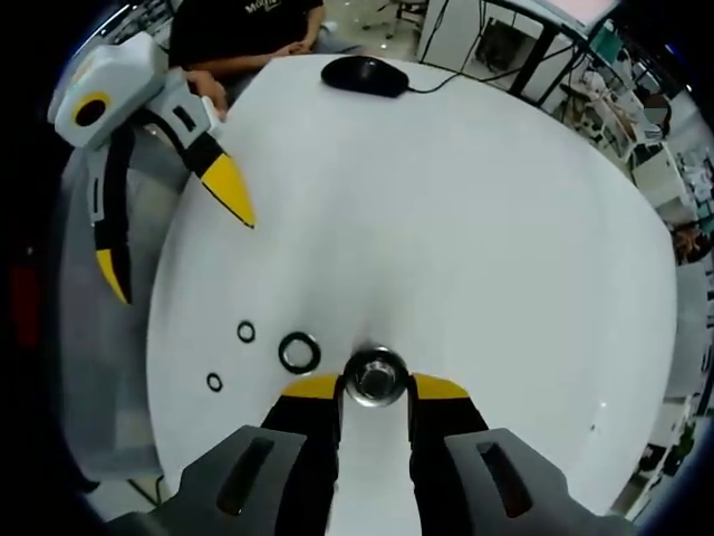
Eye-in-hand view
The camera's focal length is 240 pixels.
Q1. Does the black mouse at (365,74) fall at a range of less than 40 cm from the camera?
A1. Yes.

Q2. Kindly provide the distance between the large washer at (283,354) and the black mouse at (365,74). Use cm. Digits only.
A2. 31.0

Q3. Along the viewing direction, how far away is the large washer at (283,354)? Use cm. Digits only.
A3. 17.5

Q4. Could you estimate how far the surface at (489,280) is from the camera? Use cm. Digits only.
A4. 18.9

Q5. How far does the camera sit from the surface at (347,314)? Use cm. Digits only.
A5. 18.3

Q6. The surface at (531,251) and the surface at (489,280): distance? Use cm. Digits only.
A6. 6.4

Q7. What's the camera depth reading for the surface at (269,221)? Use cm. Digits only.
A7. 19.6

